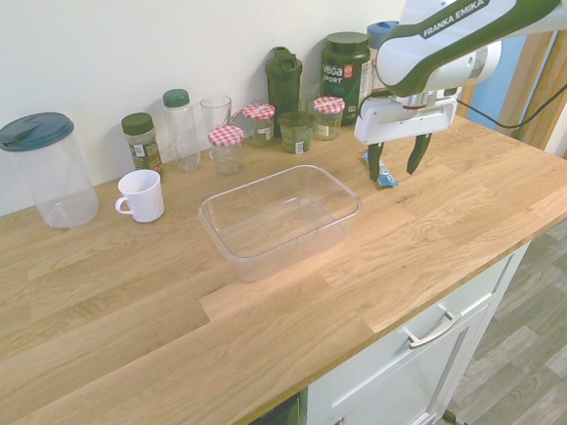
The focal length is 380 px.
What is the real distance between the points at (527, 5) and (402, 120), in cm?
33.5
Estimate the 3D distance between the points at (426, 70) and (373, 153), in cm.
26.0
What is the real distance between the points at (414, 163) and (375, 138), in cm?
13.6
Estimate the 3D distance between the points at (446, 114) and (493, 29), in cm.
33.9
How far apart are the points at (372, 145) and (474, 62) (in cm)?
23.2
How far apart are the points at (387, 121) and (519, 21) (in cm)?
31.5
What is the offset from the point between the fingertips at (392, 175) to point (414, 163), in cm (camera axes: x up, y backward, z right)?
2.3, 1.5, 4.1
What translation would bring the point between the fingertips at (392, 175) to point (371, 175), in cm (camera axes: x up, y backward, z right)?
-0.1, 1.5, -4.8
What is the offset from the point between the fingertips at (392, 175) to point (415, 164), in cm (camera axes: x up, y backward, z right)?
2.2, 1.3, 4.4
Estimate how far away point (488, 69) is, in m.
0.551
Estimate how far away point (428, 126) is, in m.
0.734
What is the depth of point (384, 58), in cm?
54.5
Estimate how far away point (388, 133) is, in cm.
71.4
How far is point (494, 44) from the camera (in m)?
0.536
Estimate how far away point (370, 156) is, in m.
0.764
